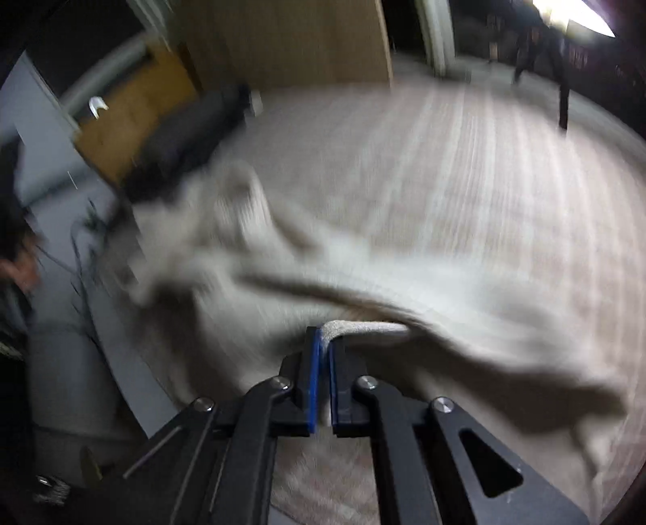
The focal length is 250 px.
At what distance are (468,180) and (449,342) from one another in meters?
0.19

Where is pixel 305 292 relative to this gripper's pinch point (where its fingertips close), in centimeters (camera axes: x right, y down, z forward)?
(-1.3, -2.1, 3.4)

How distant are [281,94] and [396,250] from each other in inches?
17.90

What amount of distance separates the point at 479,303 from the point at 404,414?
13.1cm

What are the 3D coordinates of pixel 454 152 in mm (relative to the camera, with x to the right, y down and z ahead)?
(159, -142, 245)

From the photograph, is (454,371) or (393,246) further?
(393,246)

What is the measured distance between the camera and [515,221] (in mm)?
186

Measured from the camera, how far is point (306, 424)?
0.06 meters

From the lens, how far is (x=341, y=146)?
30.6 centimetres

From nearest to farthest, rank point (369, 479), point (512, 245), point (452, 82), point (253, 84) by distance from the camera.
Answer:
point (369, 479) < point (512, 245) < point (452, 82) < point (253, 84)

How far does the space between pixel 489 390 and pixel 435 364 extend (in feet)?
0.14

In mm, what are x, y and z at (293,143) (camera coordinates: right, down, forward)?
(-46, -195, 347)

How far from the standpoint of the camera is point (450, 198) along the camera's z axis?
0.22m

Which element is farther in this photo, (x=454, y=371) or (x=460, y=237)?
(x=460, y=237)

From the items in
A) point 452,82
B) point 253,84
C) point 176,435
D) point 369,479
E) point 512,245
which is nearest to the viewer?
point 176,435

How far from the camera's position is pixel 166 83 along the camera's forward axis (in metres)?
0.45

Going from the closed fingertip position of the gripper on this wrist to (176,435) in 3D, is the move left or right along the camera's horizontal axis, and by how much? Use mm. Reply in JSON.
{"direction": "left", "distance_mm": 44}

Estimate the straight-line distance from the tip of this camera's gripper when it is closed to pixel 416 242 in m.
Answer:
0.13

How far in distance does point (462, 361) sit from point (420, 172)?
0.20 m

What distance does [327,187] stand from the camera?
0.28 metres

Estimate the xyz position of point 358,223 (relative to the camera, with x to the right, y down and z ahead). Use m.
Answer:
(0.034, -0.046, 0.241)

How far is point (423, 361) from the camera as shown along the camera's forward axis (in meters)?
0.13

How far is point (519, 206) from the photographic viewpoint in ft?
0.62

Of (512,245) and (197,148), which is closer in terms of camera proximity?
(512,245)

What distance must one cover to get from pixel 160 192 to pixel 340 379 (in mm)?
409

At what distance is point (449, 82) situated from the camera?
12.68 inches

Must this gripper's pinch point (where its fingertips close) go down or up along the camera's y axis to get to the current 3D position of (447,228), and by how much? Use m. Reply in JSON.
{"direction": "up", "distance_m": 0.074}
